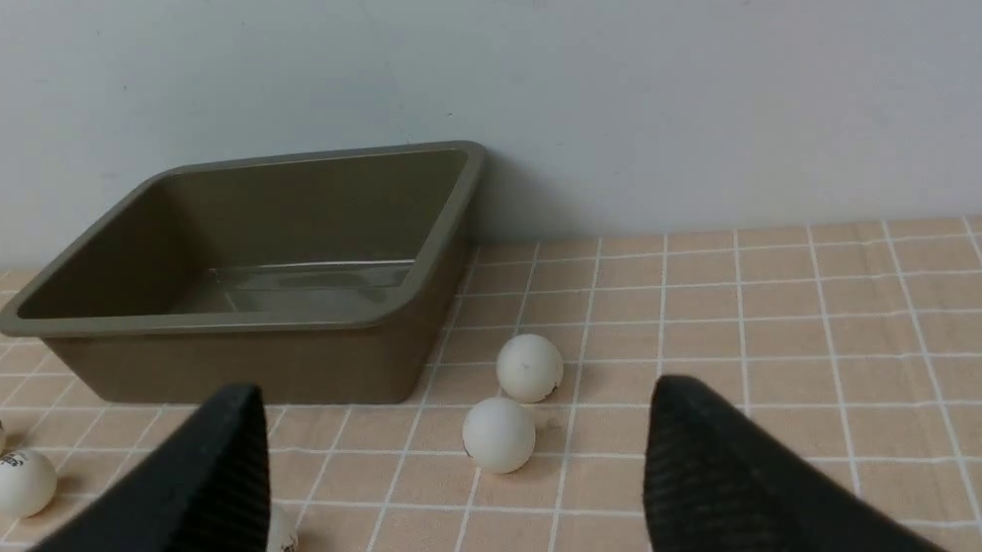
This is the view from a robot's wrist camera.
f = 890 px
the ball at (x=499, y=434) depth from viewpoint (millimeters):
473
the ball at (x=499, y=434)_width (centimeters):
3.9
